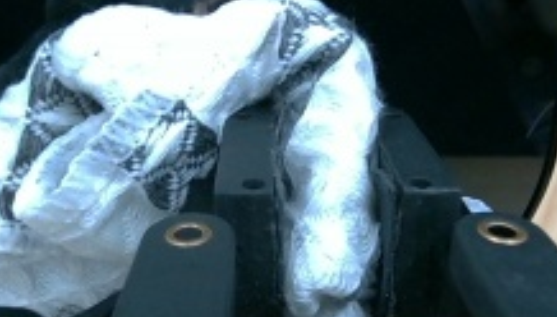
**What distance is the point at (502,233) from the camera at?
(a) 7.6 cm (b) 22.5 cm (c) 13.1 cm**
a

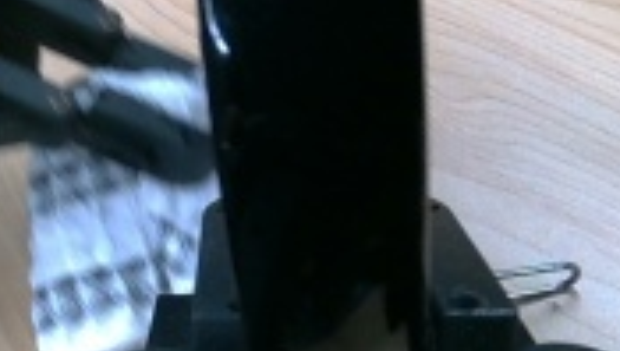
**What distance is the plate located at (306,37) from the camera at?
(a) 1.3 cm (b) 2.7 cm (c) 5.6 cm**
c

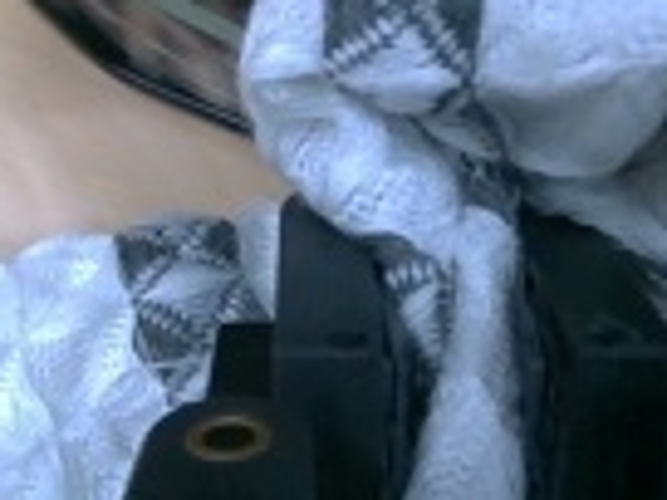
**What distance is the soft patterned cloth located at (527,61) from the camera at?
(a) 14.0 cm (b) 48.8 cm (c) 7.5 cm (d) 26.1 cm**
c

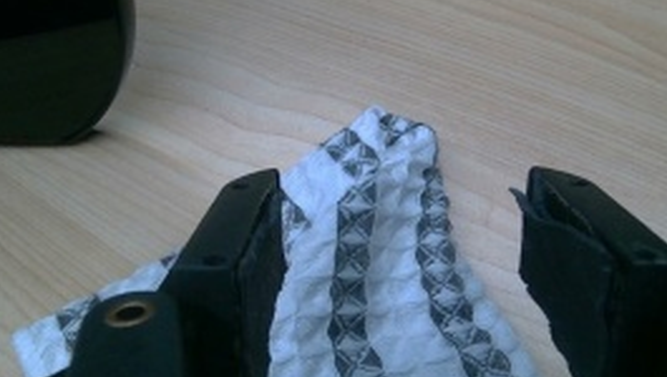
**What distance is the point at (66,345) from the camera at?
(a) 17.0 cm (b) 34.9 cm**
a

